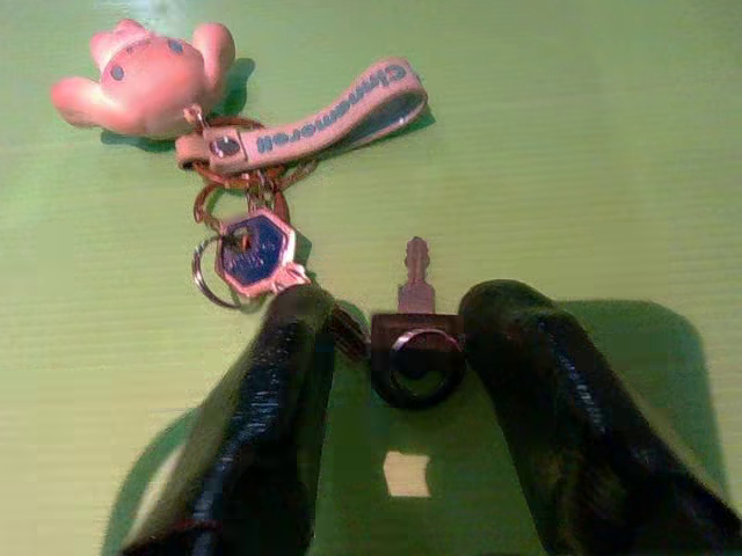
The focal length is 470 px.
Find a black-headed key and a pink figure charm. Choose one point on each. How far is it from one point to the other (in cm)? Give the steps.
Black-headed key: at (414, 346), depth: about 10.6 cm
Pink figure charm: at (148, 71), depth: about 12.9 cm
Offset in the image plane: about 10.2 cm
Depth offset = 12.9 - 10.6 = 2.3 cm
Straight-line distance = sqrt(offset in the image plane^2 + depth offset^2) = sqrt(10.2^2 + 2.3^2) = 10.5 cm
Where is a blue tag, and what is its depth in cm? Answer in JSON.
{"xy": [252, 253], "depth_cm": 12.1}
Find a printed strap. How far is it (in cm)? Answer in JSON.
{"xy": [317, 137], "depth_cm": 13.2}
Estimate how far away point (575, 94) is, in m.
0.14
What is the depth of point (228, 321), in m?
0.12
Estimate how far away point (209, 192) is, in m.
0.14
